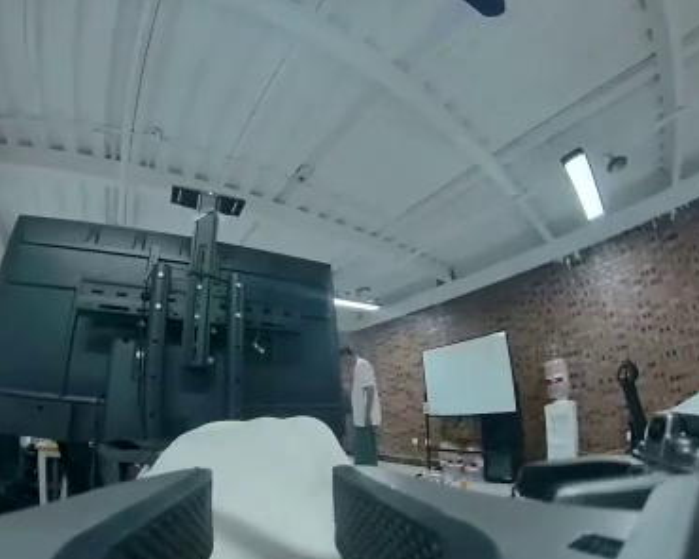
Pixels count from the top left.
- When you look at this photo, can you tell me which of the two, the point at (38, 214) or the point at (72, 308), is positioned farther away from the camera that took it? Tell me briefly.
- The more distant is the point at (38, 214).
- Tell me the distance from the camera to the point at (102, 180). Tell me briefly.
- It's roughly 5.6 feet from the lens.
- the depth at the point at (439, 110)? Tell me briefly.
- Looks like 6.4 feet.
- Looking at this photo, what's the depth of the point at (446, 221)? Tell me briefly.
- Close to 11.5 feet.
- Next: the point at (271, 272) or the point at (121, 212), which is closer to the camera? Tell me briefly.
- The point at (271, 272) sits closer.
